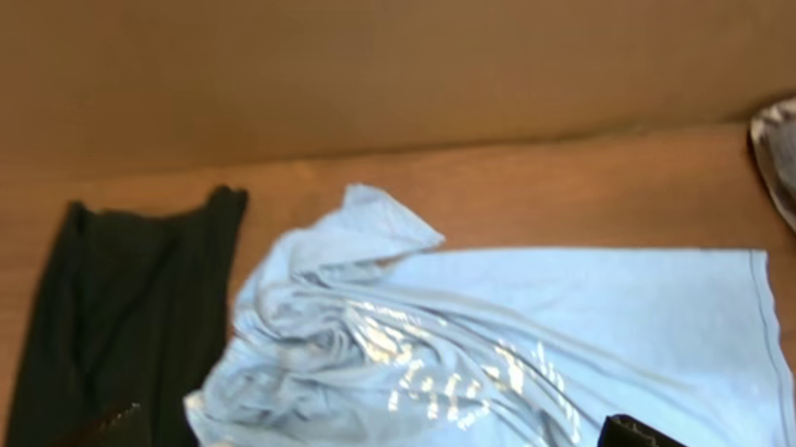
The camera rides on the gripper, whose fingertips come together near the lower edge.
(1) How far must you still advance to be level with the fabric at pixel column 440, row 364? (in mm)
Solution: 322 millimetres
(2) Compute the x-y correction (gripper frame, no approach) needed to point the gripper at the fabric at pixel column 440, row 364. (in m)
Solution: 0.066 metres right; 0.236 metres down
